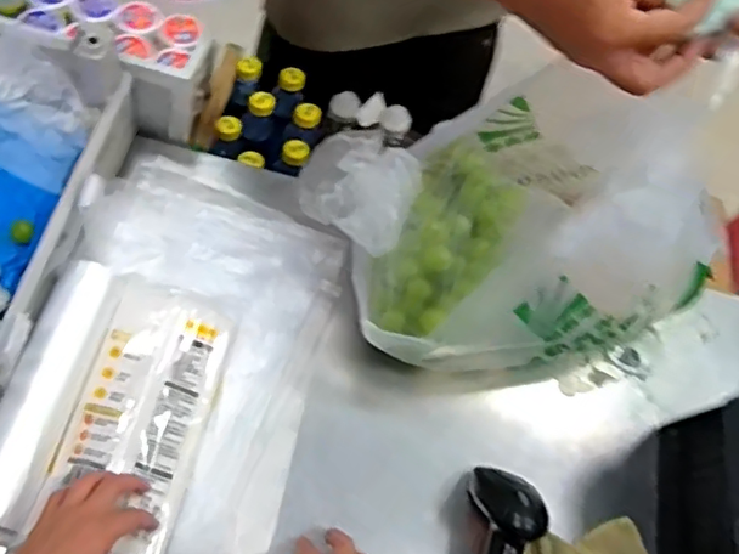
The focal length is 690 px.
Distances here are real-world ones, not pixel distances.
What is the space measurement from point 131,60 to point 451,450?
54.1cm

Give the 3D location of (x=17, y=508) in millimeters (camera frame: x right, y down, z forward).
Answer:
(-314, 209, 576)

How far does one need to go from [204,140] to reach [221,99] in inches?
2.49

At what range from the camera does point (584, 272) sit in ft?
2.19

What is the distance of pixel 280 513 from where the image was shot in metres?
0.68

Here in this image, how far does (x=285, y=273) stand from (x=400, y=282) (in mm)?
154

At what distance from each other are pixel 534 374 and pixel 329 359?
226 millimetres

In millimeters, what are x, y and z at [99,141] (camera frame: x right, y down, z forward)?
(-289, -145, 694)

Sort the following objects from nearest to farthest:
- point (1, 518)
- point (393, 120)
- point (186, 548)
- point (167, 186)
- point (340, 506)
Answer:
point (1, 518) < point (186, 548) < point (340, 506) < point (167, 186) < point (393, 120)

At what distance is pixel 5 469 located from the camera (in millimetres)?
575

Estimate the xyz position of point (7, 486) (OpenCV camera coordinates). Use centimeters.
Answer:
(-32.3, 18.9, 57.3)

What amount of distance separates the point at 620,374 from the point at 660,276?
0.15m

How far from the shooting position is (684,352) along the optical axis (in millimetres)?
860

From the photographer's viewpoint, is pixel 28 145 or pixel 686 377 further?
pixel 686 377

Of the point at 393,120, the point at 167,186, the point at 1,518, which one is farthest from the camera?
the point at 393,120

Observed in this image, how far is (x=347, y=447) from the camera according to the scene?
2.361ft

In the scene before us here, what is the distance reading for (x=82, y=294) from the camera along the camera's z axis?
65.6 cm

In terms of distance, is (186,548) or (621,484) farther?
(621,484)

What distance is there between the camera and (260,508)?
26.44 inches

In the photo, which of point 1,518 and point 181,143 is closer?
point 1,518

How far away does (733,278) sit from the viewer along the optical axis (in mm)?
1058

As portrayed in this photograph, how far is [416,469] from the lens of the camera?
0.73 metres

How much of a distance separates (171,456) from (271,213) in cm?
30.5
